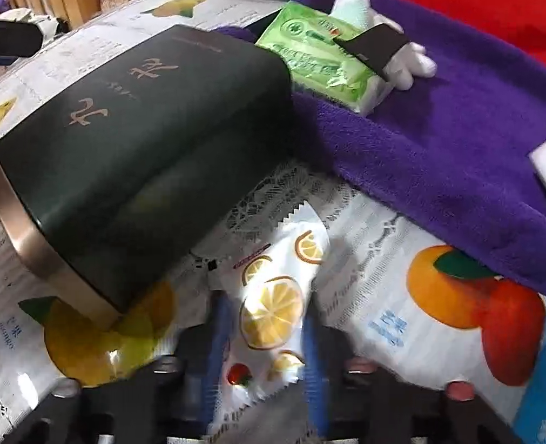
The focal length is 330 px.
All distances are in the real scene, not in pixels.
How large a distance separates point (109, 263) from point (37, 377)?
0.074 m

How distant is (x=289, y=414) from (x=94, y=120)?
0.413 feet

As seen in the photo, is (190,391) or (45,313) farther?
(45,313)

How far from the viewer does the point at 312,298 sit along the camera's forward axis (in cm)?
11.9

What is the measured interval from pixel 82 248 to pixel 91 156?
29 millimetres

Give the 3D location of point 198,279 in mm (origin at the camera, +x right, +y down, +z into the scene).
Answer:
(-31, 24, 136)

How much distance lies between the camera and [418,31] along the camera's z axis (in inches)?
9.57

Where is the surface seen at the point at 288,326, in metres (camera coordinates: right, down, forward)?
(0.006, 0.038, 0.118)

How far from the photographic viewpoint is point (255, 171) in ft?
0.478

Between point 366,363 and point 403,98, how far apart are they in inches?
6.96

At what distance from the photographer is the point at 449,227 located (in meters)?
0.134

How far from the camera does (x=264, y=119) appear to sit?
128 millimetres

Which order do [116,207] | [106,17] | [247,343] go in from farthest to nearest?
[106,17] > [247,343] > [116,207]

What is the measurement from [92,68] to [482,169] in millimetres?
309

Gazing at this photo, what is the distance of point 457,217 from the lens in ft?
0.420

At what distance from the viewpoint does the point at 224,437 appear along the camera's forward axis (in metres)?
0.101

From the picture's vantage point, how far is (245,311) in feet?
0.395

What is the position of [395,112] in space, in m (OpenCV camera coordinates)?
(0.076, -0.067, 0.188)

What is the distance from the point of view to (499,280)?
0.131m

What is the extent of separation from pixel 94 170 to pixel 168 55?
66 millimetres

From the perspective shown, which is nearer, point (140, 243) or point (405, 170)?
point (140, 243)

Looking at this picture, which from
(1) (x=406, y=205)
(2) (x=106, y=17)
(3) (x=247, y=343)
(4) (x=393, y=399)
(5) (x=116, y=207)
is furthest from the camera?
(2) (x=106, y=17)

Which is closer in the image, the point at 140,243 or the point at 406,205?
the point at 140,243
